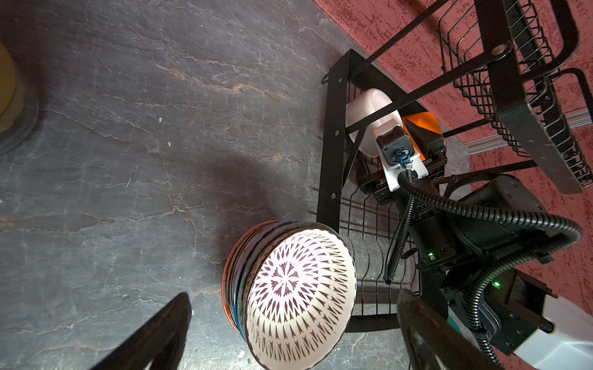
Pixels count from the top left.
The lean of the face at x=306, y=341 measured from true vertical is 36°.
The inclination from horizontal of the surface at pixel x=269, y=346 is 54°.
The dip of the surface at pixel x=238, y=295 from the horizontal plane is 88°.
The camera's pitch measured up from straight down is 34°.
